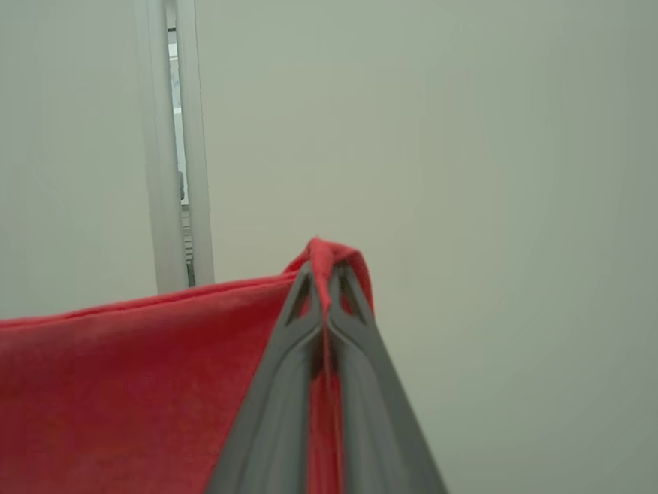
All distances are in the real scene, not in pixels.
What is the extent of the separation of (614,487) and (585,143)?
17.85 inches

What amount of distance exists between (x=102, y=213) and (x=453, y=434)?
569 millimetres

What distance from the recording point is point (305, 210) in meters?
0.503

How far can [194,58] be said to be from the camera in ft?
1.613

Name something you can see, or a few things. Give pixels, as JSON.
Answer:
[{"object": "garment", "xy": [22, 407]}]

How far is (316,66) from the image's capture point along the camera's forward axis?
0.487 meters

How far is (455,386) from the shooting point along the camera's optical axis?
19.60 inches

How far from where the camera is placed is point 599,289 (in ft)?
1.588

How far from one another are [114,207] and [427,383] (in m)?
0.494

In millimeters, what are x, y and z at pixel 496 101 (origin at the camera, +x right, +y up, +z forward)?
(214, 186, 477)

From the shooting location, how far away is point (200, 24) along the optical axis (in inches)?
19.20

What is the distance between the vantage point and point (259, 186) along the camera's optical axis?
19.85 inches

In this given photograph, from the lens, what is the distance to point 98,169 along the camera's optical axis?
1.663ft

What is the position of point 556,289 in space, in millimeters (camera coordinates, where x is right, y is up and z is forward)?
(295, -56, 487)

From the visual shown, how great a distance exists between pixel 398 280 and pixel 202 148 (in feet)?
1.060
